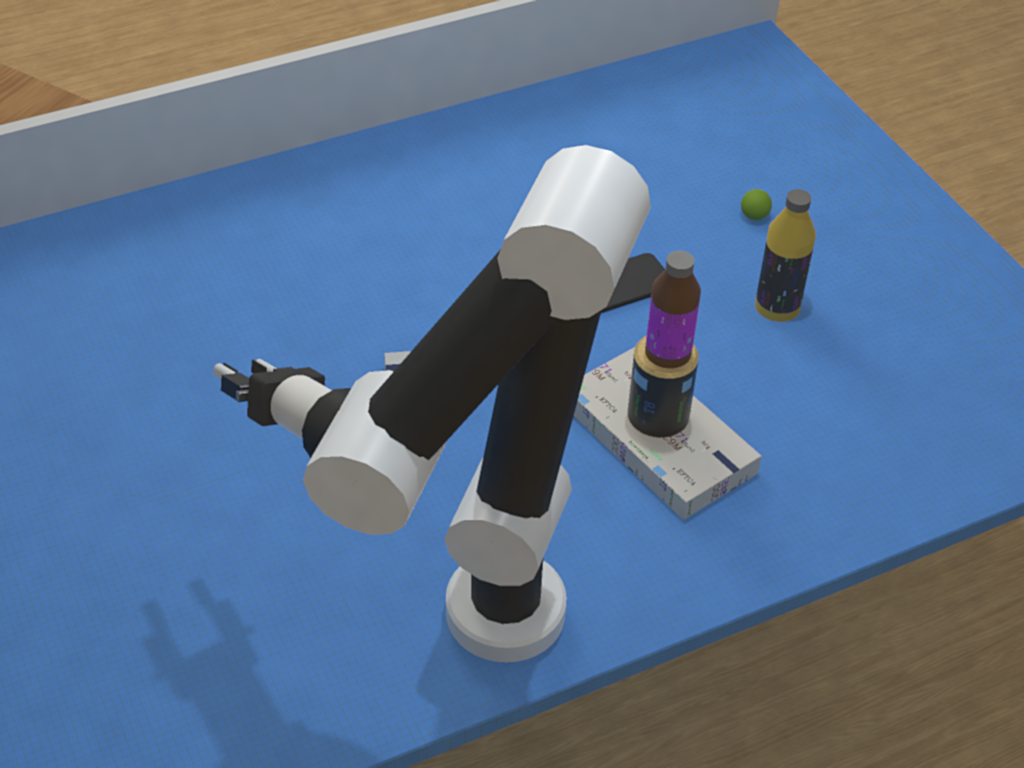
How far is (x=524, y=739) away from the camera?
7.818 ft

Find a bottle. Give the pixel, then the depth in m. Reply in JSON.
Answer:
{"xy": [673, 313], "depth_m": 1.750}

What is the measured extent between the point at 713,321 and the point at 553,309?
2.567 feet

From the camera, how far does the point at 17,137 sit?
2.082 meters

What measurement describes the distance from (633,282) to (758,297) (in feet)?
0.538

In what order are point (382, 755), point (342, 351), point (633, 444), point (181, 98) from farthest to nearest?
1. point (181, 98)
2. point (342, 351)
3. point (633, 444)
4. point (382, 755)

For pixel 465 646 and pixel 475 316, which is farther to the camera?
pixel 465 646

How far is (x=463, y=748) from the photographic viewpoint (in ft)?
7.776

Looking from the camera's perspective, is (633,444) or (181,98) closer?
(633,444)

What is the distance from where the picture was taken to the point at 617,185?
4.292 ft

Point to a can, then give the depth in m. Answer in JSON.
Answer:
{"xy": [660, 395], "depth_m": 1.830}

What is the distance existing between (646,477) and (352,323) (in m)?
0.445

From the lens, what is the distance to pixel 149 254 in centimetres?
213.5

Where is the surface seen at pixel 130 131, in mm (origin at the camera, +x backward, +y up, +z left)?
(-2153, 339, 512)

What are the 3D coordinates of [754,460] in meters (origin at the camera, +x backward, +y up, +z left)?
(-1.868, -0.089, -0.282)

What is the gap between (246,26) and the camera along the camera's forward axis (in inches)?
142.82

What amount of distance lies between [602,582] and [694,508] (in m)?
0.148

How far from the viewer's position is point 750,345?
6.705 ft

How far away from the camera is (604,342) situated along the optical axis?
2041mm
